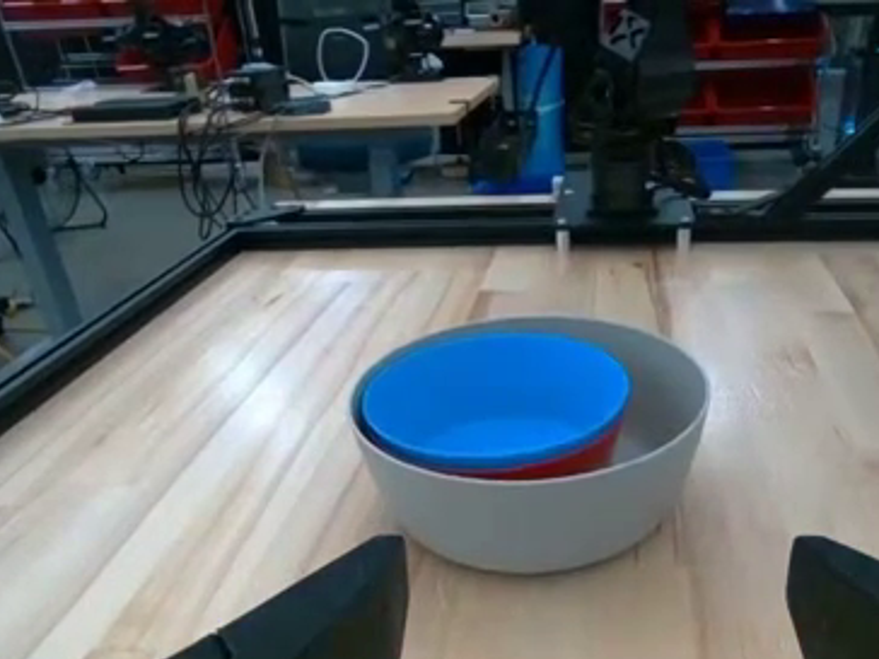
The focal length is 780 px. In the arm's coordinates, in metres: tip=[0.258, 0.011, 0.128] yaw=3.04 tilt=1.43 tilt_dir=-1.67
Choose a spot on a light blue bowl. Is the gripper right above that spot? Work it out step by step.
Light blue bowl: pixel (489, 397)
Spot straight below the gripper: below the picture
Gap right in the picture: about -0.037 m
Gap up in the picture: about 0.280 m
Picture right, in the arm's axes = (cos(yaw), sin(yaw)) = (cos(3.04), sin(3.04)) = (-0.995, 0.101)
Picture up, in the arm's axes = (-sin(yaw), cos(yaw)) = (-0.101, -0.995)
Move = gap right * picture right + gap up * picture up = -0.037 * (-0.995, 0.101) + 0.280 * (-0.101, -0.995) = (0.009, -0.282) m
Target = tip + move = (0.258, 0.011) + (0.009, -0.282) = (0.267, -0.271) m
Distance to move = sqrt(0.009^2 + (-0.282)^2) = 0.282 m
Lined up (within 0.02 m)? 0.282 >= 0.02, so no
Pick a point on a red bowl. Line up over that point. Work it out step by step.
Red bowl: pixel (600, 452)
Spot straight below the gripper: below the picture
Gap right in the picture: about 0.015 m
Gap up in the picture: about 0.206 m
Picture right, in the arm's axes = (cos(yaw), sin(yaw)) = (cos(3.04), sin(3.04)) = (-0.995, 0.101)
Picture up, in the arm's axes = (-sin(yaw), cos(yaw)) = (-0.101, -0.995)
Move = gap right * picture right + gap up * picture up = 0.015 * (-0.995, 0.101) + 0.206 * (-0.101, -0.995) = (-0.036, -0.203) m
Target = tip + move = (0.258, 0.011) + (-0.036, -0.203) = (0.222, -0.192) m
Distance to move = sqrt((-0.036)^2 + (-0.203)^2) = 0.206 m
Lined up before the move (within 0.02 m)? 0.206 >= 0.02, so no
